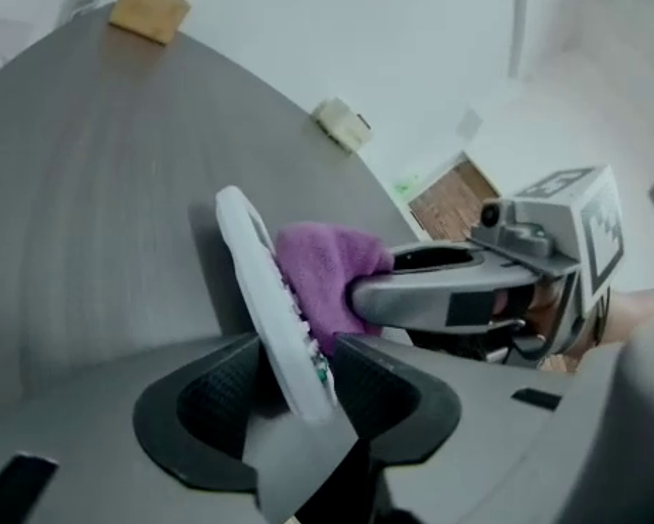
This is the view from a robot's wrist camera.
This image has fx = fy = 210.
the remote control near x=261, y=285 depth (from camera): 3.7 inches
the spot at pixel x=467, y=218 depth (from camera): 66.8 inches
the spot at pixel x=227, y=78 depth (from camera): 11.8 inches
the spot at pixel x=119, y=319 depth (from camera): 2.4 inches
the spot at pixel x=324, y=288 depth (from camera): 4.6 inches
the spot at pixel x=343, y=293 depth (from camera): 4.7 inches
